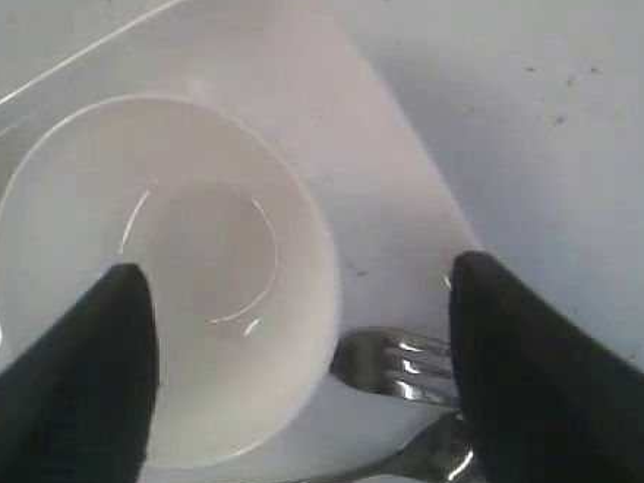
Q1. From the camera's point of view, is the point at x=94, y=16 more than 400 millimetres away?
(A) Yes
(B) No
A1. (B)

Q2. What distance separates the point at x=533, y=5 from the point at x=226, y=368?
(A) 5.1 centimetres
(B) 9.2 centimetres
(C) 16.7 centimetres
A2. (C)

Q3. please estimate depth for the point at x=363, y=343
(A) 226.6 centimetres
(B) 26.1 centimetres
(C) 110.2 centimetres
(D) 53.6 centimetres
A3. (B)

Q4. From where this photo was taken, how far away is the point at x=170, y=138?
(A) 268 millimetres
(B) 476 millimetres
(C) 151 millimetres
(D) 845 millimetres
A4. (A)

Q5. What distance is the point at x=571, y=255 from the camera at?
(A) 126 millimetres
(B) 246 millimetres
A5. (B)

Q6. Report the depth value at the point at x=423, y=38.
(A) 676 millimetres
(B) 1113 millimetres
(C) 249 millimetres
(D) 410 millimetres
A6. (C)

